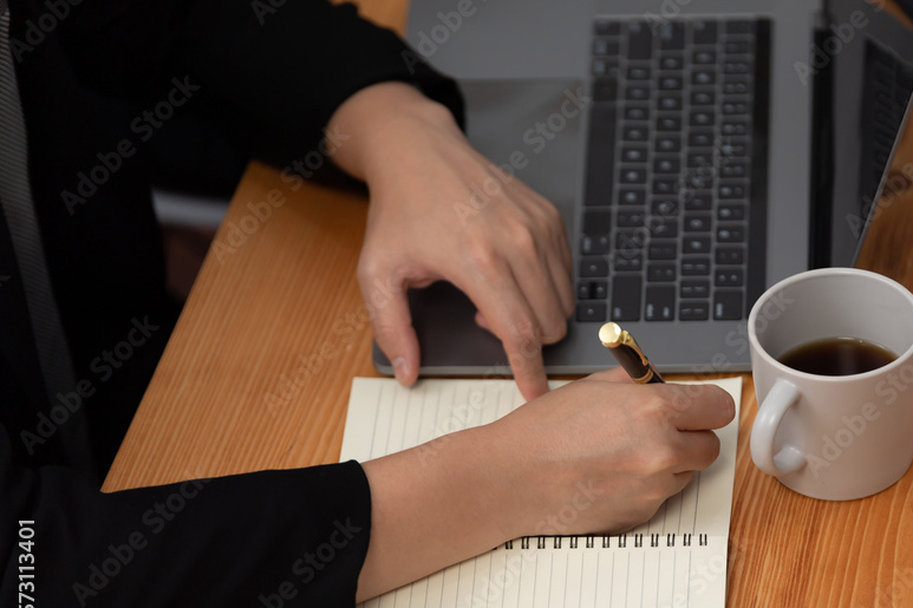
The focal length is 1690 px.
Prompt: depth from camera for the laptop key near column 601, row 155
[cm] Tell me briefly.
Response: The distance from the camera to the laptop key near column 601, row 155 is 101.6 centimetres.

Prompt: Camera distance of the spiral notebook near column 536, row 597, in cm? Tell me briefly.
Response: The spiral notebook near column 536, row 597 has a depth from the camera of 82.5 centimetres.

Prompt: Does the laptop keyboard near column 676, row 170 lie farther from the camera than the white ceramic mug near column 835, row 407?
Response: yes

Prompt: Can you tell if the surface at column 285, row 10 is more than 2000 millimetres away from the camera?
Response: no

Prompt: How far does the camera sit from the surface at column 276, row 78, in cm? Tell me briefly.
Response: The camera is separated from the surface at column 276, row 78 by 104.4 centimetres.

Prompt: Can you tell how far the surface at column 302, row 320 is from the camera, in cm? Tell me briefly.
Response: From the lens, the surface at column 302, row 320 is about 97.2 centimetres away.

